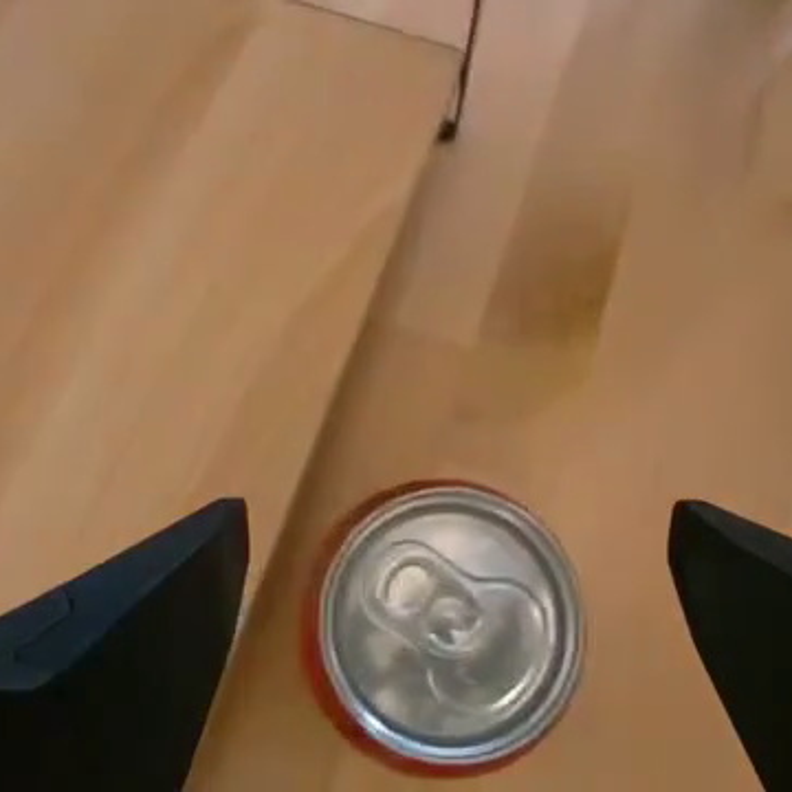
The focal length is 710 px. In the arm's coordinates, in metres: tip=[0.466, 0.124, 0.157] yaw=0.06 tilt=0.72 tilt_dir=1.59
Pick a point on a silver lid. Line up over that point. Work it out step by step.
Silver lid: pixel (452, 612)
Where the gripper would land: (406, 612)
Error right in the picture ~ 0.017 m
Error up in the picture ~ 0.000 m
Picture right, in the arm's axes = (cos(yaw), sin(yaw)) = (cos(0.06), sin(0.06)) = (0.998, 0.060)
Picture up, in the arm's axes = (-sin(yaw), cos(yaw)) = (-0.060, 0.998)
Move = error right * picture right + error up * picture up = 0.017 * (0.998, 0.060) + 0.000 * (-0.060, 0.998) = (0.017, 0.001) m
New position = tip + move = (0.466, 0.124) + (0.017, 0.001) = (0.483, 0.125) m
Distance to move = sqrt(0.017**2 + 0.001**2) = 0.017 m
Lined up before the move (within 0.02 m)? 0.017 < 0.02, so yes
